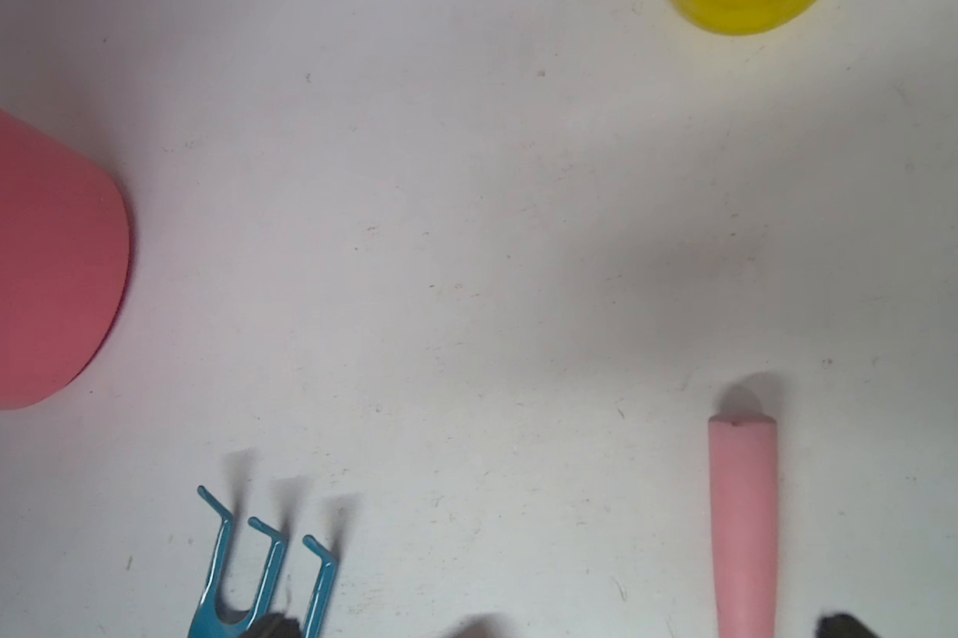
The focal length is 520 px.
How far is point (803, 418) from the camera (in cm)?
21.1
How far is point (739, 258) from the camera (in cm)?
22.8
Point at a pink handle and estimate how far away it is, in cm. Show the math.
Position in the image: (745, 435)
Endpoints: (714, 573), (777, 571)
Size in pixels = sqrt((777 - 714)^2 + (573 - 571)^2) = 63 px
Physical size ≈ 2.2 cm
Distance = focal length * physical size / size in pixels = 520 * 2.2 / 63 = 18.2 cm
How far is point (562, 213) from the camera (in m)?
0.25
